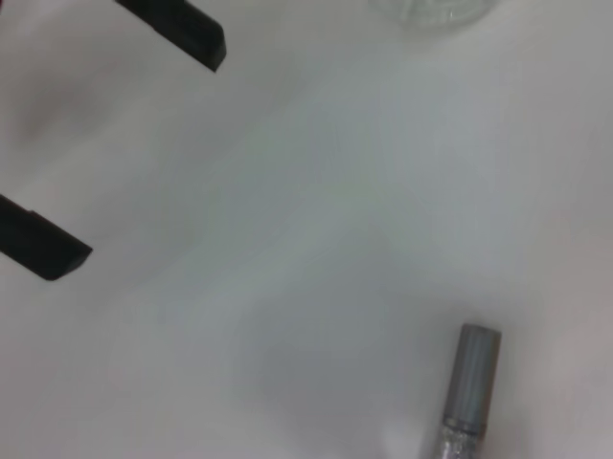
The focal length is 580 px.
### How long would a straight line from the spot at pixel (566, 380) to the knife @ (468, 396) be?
Approx. 35 millimetres.

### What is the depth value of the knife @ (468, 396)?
Approx. 183 millimetres.

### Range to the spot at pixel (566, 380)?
Approx. 191 millimetres.

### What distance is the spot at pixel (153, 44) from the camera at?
Approx. 213 millimetres.

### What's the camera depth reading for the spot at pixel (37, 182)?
Approx. 211 millimetres.

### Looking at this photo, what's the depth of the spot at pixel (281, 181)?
Approx. 205 millimetres.

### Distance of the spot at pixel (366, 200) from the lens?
Approx. 202 millimetres.

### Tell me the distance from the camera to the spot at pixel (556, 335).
Approx. 193 millimetres.

